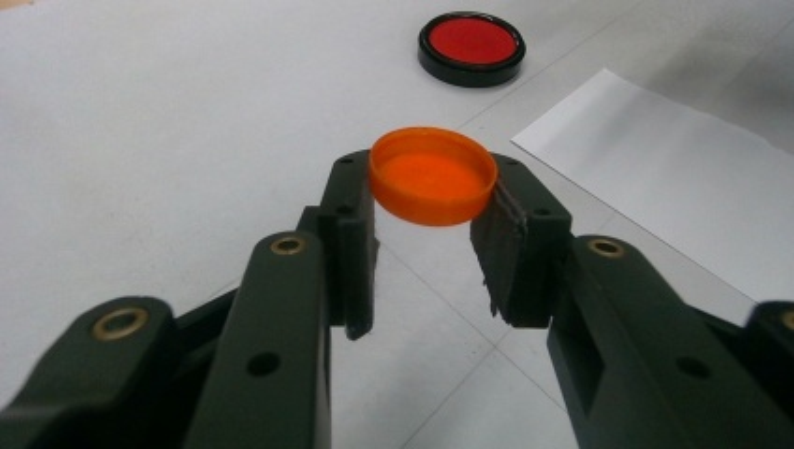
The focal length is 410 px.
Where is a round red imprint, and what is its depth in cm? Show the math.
Pixel: (470, 40)
Endpoints: (429, 40), (514, 40)
Span in the image = 514 - 429 = 85 px
Real span ≈ 5.5 cm
Depth = focal length * real span / span in the image = 410 * 5.5 / 85 = 26.5 cm
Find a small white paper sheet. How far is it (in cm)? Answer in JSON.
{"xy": [682, 171], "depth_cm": 21.4}
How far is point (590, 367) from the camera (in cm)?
7.4
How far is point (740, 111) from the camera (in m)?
0.245
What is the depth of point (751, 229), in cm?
19.3
